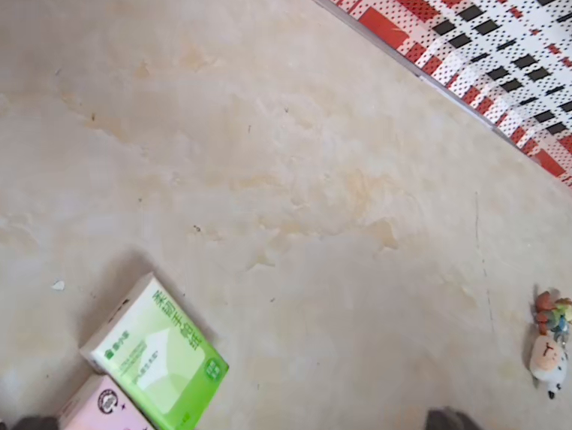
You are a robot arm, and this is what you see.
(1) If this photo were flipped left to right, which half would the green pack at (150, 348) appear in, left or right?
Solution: Right
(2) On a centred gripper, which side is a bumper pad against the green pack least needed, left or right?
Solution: Right
